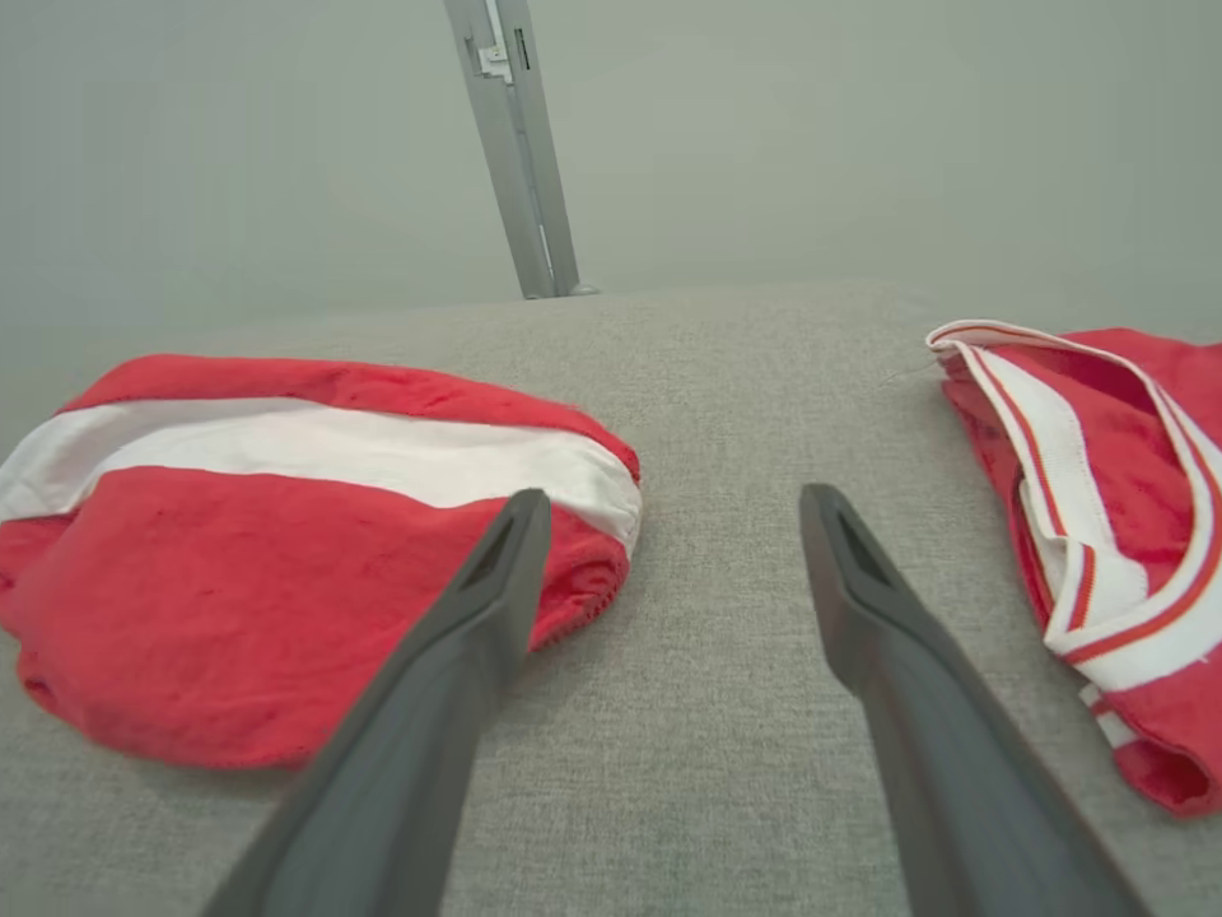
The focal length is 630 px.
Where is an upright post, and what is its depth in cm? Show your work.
Pixel: (512, 154)
Edge pixels: (485, 155), (552, 139)
Size in the image = √((552 - 485)² + (155 - 139)²) = 69 px
Real size ≈ 7.3 cm
Distance from the camera = focal length · real size / size in the image = 630 · 7.3 / 69 = 66.7 cm
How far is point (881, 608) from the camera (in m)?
0.079
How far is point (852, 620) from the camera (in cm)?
8.1
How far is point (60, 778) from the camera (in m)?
0.179
